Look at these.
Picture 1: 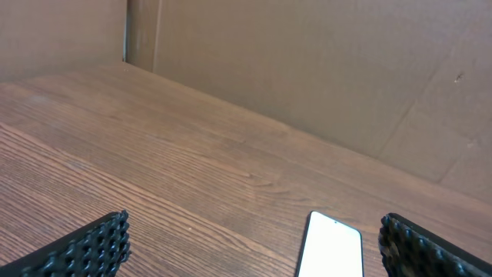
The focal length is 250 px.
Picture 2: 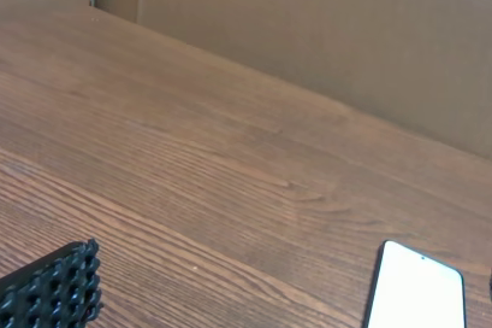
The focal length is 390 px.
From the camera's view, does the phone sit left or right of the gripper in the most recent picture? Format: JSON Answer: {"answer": "right"}
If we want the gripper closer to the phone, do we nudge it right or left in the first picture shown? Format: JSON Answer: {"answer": "right"}
